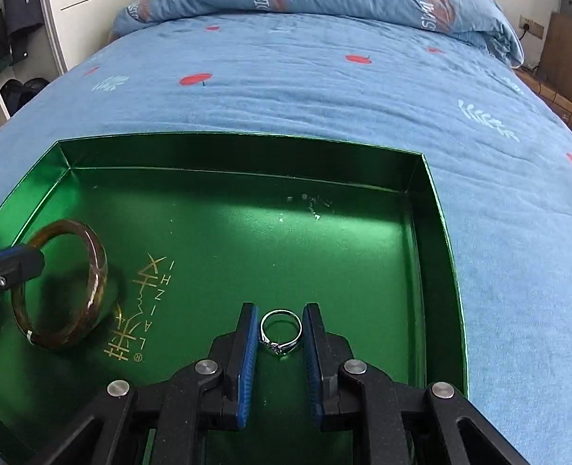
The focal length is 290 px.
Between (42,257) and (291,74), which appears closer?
(42,257)

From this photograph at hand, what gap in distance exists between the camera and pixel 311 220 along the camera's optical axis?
0.168 m

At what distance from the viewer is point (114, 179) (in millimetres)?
197

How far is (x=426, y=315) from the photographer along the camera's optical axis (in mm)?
124

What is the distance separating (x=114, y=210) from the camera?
17.7cm

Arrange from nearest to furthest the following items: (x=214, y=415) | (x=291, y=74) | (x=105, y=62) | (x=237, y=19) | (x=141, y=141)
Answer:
(x=214, y=415) < (x=141, y=141) < (x=291, y=74) < (x=105, y=62) < (x=237, y=19)

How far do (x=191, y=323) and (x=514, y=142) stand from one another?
1.258ft

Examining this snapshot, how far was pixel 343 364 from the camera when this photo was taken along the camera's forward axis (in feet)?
0.249

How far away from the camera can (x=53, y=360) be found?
108mm

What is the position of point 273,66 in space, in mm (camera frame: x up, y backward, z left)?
(228, -352, 16)

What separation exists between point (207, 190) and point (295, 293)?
92 mm

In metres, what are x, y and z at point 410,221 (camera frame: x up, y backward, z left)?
(0.007, -0.163, -0.075)

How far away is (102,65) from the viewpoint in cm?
48.0

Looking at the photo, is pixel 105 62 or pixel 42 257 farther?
pixel 105 62

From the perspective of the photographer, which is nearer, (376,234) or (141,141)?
(376,234)

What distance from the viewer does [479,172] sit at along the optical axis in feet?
0.699

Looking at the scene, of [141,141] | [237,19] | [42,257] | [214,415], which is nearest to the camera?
[214,415]

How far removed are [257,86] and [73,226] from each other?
0.838 ft

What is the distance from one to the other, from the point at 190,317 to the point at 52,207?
0.552ft

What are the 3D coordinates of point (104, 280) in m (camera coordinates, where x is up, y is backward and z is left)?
(-0.025, -0.128, 0.094)

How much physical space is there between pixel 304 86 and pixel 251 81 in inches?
2.56

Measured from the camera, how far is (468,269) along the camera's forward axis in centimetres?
14.8

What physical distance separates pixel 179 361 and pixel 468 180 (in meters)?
0.242
